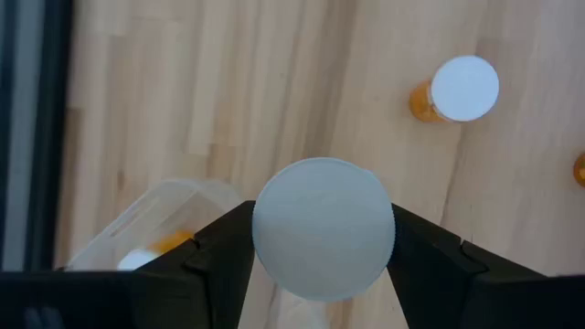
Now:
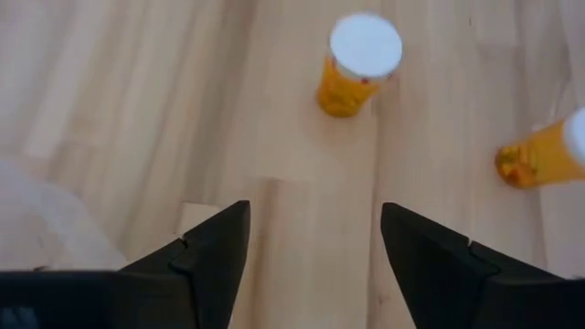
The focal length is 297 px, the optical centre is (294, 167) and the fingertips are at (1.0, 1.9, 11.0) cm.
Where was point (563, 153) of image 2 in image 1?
out of view
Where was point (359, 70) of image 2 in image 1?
[454, 117]
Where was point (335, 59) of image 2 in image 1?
[434, 106]
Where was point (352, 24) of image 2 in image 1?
[456, 66]
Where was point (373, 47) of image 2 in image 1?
[471, 92]
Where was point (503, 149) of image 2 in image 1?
out of view
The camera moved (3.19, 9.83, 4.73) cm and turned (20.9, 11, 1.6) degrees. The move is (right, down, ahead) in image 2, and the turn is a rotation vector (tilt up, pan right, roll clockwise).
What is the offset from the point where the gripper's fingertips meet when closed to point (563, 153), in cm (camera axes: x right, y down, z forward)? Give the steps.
In image 1: out of view, so can't triangulate
Depth ≈ 18.5 cm
Right of the camera ≈ 17.0 cm
Down from the camera ≈ -0.9 cm
From the fingertips = (right, down, depth) − fingertips = (17.0, -0.9, 18.5) − (1.0, 1.9, 11.0) = (16.0, -2.8, 7.5) cm
Between the fingers? no
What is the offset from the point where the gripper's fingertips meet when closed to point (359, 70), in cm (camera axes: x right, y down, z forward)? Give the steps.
In image 1: (454, 117)
Lens distortion: small
Without the rotation = (454, 117) rotated by (-20.9, -11, -1.6) degrees = (387, 223)
Parallax in y = 223 − 70 = 153 px
Pixels from centre = 223 − 167 = 56 px
Depth = (focal length × move down − pixels from centre × move ahead) / parallax = (297 × 9.83 − 56 × 4.73) / 153 = (2919.51 − 264.88) / 153 = 2654.63 / 153 = 17.4 cm
Right of the camera = (x − centre x) × depth / focal length = (359 − 294) × 17.4 / 297 = 3.8 cm
Down from the camera = (y − centre y) × depth / focal length = (70 − 167) × 17.4 / 297 = -5.7 cm
From the fingertips = (right, down, depth) − fingertips = (3.8, -5.7, 17.4) − (1.0, 1.9, 11.0) = (2.8, -7.6, 6.4) cm
Between the fingers? no
